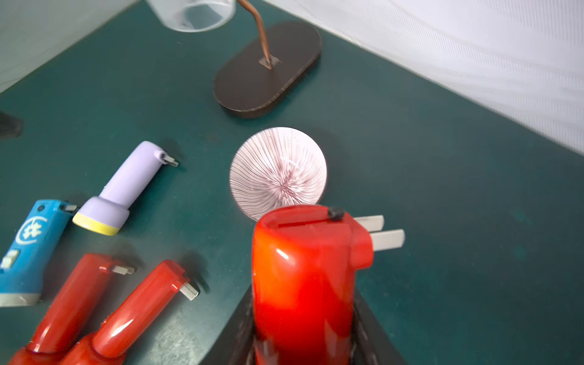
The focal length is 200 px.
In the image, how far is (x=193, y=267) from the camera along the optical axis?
26.0cm

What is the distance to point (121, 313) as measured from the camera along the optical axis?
0.21 m

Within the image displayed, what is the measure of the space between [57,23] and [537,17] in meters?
0.82

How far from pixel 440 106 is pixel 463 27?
101 mm

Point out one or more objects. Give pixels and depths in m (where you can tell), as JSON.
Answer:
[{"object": "red flashlight", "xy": [303, 269], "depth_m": 0.060}, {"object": "plug", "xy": [389, 240]}]

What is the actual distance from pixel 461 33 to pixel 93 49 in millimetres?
691

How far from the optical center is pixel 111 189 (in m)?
0.26

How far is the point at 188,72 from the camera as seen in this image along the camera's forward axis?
0.39 metres

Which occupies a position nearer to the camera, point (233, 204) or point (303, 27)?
point (233, 204)

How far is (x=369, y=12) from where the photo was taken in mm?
363

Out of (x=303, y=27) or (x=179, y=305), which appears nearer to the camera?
(x=179, y=305)

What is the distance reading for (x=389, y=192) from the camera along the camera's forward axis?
0.28 metres

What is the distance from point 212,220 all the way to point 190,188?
61 millimetres

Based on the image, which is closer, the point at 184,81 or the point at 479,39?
the point at 479,39

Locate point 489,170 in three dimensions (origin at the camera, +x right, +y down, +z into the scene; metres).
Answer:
(0.269, -0.011, 0.289)

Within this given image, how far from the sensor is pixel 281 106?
350mm

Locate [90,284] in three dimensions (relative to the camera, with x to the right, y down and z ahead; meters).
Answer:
(-0.234, 0.111, 0.230)

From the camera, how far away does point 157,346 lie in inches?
9.03
